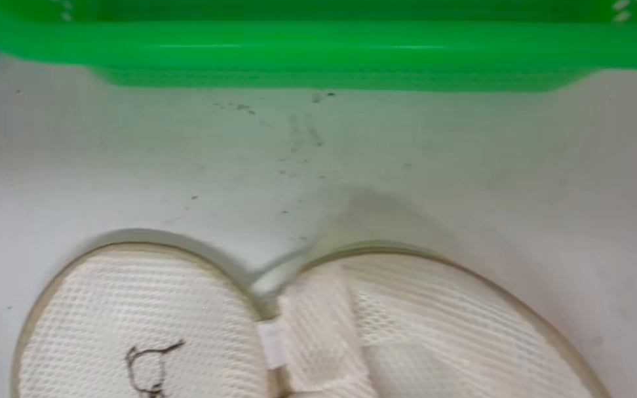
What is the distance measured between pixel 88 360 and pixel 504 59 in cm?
25.3

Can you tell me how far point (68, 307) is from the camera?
238 mm

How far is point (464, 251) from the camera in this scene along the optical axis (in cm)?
27.3

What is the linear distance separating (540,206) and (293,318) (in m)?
0.16

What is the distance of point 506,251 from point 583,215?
49mm

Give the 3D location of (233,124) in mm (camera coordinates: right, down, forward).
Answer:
(-55, -42, 279)

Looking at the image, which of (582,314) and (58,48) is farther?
(582,314)

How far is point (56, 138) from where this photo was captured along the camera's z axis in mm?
265

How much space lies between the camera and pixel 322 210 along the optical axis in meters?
0.27

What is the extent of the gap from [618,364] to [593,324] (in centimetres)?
2.4

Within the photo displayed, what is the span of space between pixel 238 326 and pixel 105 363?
83 millimetres

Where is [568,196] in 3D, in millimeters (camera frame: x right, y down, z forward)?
(142, 2, 288)

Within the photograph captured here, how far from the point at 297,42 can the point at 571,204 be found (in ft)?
0.63

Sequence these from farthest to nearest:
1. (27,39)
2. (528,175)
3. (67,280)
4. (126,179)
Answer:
(528,175) > (126,179) > (67,280) > (27,39)

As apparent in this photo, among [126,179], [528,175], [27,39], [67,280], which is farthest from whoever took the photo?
[528,175]

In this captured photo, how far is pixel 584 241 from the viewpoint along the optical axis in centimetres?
28.2

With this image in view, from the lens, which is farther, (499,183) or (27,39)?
(499,183)

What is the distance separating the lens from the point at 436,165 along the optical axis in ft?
0.94

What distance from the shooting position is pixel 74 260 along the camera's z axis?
0.24 meters

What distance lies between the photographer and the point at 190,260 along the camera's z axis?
0.25 m

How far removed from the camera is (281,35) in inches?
7.42

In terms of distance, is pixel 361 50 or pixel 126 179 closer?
pixel 361 50

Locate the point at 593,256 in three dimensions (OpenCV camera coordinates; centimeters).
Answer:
(15.3, 3.4, 28.0)
